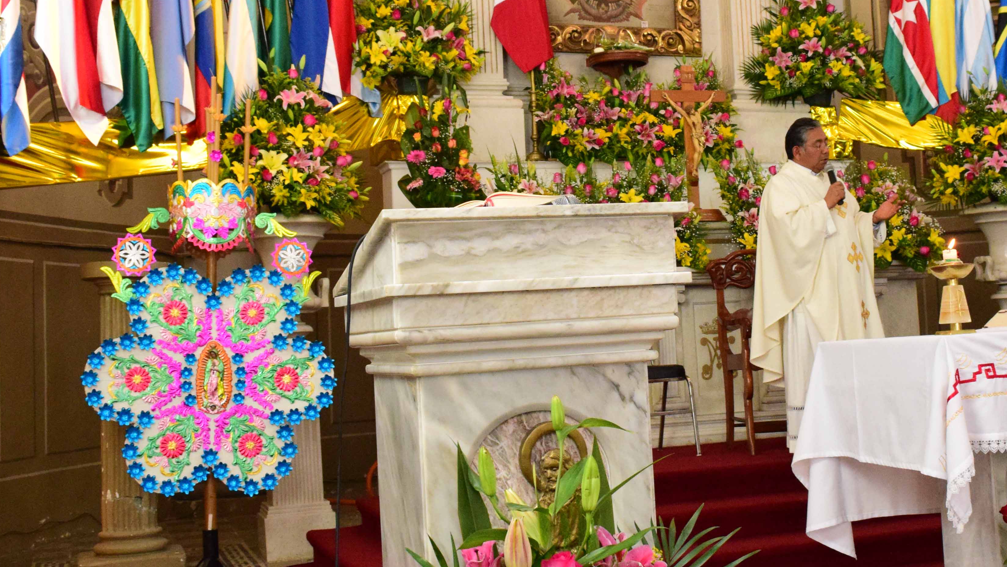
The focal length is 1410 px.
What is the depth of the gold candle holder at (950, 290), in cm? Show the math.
Edge pixels: (947, 241), (964, 327)
Real span ~ 31.6 cm
Span in pixels = sqrt((964 - 947)**2 + (327 - 241)**2) = 88 px
Distance = focal length * real span / span in pixels = 1410 * 31.6 / 88 = 506.3 cm
